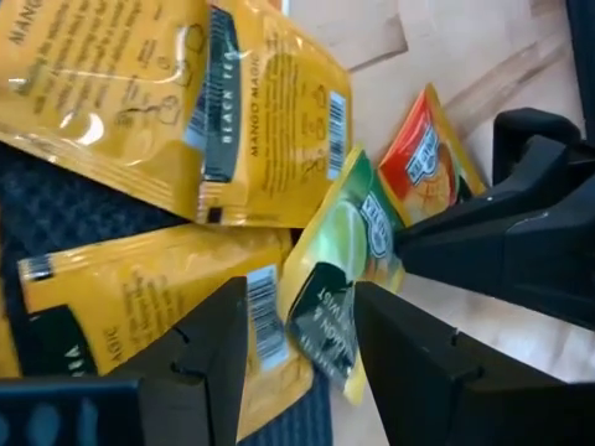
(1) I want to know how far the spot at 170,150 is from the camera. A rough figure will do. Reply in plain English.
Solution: The estimated depth of the spot at 170,150 from the camera is 95 mm.
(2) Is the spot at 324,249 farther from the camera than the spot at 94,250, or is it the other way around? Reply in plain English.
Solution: Seen from the camera, of the spot at 324,249 and the spot at 94,250 the further one is the spot at 324,249.
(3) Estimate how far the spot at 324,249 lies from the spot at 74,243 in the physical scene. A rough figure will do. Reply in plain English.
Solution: The 3D distance between the spot at 74,243 and the spot at 324,249 comes to 74 mm.
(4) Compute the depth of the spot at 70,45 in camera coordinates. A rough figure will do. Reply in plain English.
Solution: From the viewpoint of this photo, the spot at 70,45 is 80 mm away.
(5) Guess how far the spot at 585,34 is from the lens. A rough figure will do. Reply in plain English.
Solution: The camera is separated from the spot at 585,34 by 376 mm.
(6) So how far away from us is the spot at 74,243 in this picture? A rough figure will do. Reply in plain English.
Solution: From the lens, the spot at 74,243 is about 84 mm away.
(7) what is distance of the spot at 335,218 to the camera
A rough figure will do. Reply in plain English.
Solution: The distance from the camera to the spot at 335,218 is 137 mm.
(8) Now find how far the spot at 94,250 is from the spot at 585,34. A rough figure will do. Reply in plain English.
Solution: The distance from the spot at 585,34 to the spot at 94,250 is 454 mm.
